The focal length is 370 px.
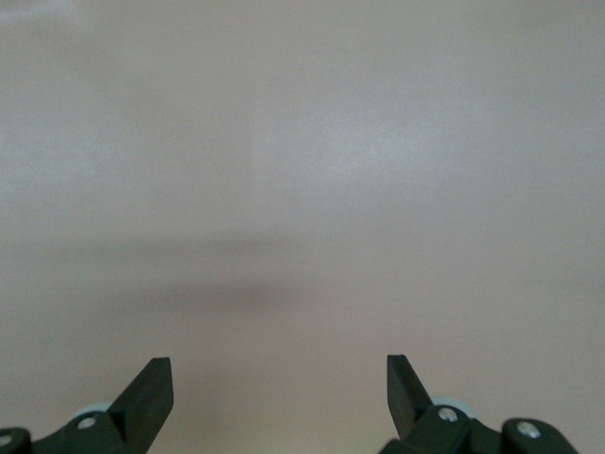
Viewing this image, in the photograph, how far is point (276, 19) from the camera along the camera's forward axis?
575mm

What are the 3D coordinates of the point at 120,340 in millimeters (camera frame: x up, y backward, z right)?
(-199, -644, -327)

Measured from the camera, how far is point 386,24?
574 millimetres

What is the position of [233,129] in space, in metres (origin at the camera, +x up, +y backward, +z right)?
(0.162, -0.597, -0.116)

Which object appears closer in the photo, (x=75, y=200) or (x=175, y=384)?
(x=75, y=200)

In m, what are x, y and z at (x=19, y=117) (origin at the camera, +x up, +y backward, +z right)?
(0.183, -0.599, -0.472)

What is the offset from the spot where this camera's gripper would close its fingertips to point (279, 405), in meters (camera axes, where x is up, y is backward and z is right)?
(-0.258, -0.491, -0.035)

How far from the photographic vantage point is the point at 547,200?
0.603m

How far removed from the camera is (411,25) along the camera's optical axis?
1.881 ft

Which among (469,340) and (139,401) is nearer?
(139,401)

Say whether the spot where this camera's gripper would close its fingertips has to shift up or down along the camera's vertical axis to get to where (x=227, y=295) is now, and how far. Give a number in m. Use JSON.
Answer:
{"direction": "down", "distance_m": 0.056}

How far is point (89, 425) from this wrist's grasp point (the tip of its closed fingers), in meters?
0.079

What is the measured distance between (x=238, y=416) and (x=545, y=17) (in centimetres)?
84.1

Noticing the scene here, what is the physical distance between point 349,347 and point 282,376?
0.131 m

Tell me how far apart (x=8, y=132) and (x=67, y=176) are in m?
0.119

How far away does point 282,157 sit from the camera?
601mm

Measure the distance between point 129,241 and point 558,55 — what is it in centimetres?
76.4

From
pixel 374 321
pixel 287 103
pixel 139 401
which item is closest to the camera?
pixel 139 401

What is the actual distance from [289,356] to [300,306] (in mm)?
92

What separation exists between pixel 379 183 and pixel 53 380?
2.212 feet

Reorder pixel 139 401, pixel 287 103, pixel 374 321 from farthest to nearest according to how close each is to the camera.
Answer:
1. pixel 374 321
2. pixel 287 103
3. pixel 139 401

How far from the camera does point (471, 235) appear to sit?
24.11 inches

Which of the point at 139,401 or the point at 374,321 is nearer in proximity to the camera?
the point at 139,401

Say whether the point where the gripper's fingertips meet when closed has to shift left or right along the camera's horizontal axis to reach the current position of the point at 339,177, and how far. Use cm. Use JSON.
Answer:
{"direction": "right", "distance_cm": 6.9}

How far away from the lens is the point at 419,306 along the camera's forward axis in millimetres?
628

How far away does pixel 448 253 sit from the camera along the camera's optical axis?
0.617 m

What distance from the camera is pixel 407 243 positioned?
61.6 cm
